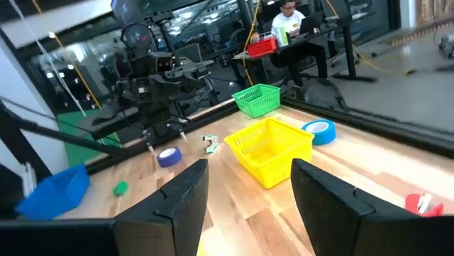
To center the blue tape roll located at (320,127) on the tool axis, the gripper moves 6.7 inches to the right and 4.1 inches down.
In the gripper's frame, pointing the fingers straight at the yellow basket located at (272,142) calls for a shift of 3.1 inches to the right and 5.8 inches down.
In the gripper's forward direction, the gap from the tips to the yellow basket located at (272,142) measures 14.1 inches.
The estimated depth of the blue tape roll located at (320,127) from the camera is 18.2 inches.
